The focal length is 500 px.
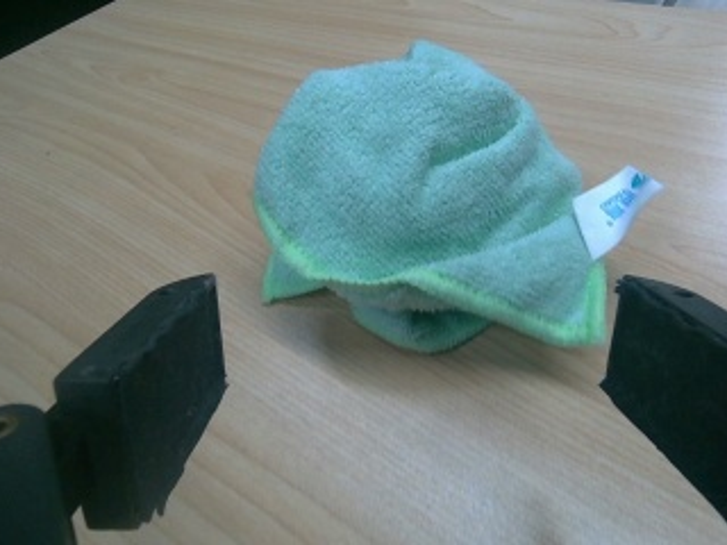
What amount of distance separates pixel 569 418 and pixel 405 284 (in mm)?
68

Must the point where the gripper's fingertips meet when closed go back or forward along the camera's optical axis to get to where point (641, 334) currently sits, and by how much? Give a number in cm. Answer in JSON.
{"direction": "back", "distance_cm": 2.4}

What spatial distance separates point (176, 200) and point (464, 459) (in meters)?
0.19

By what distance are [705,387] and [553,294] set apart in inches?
3.09

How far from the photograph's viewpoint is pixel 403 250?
0.15 metres

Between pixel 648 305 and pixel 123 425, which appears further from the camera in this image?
pixel 648 305

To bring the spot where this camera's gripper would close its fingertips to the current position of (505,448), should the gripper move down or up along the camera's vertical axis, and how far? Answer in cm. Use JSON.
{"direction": "down", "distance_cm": 4.8}

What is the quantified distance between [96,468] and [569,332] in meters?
0.13

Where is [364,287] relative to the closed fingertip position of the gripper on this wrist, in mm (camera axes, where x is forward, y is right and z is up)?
(40, -10, 2)

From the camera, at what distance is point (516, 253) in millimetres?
152

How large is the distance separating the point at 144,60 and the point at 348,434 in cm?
34.7

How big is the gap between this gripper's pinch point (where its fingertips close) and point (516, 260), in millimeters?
54

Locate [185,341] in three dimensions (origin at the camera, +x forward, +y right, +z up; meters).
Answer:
(0.081, -0.029, -0.011)

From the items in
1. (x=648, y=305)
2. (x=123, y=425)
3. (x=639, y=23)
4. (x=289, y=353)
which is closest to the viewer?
(x=123, y=425)

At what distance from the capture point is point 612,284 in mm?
185

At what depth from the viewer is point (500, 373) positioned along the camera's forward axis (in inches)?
6.63

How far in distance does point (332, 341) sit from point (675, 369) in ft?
0.41

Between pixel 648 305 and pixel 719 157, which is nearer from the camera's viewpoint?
pixel 648 305

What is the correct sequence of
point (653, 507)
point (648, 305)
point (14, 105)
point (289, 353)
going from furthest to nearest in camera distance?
point (14, 105) > point (289, 353) > point (653, 507) > point (648, 305)

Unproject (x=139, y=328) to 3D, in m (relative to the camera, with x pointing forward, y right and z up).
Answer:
(0.076, -0.034, -0.009)

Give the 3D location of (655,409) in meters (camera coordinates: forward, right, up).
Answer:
(0.085, 0.051, -0.024)

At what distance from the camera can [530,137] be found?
0.536 ft

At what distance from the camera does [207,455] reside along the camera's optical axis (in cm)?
16.5

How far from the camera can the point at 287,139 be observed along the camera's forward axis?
0.525 ft

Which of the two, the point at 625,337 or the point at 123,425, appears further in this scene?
the point at 625,337

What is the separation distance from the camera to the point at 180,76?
35.1 cm

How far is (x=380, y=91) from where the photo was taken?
160mm
